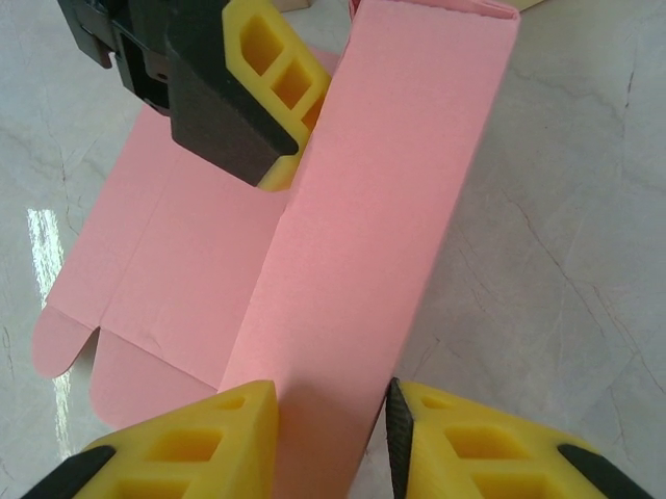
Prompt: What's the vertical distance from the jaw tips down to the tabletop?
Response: 9.5 cm.

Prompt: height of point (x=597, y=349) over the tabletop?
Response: 0.0 cm.

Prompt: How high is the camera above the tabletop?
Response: 19.0 cm.

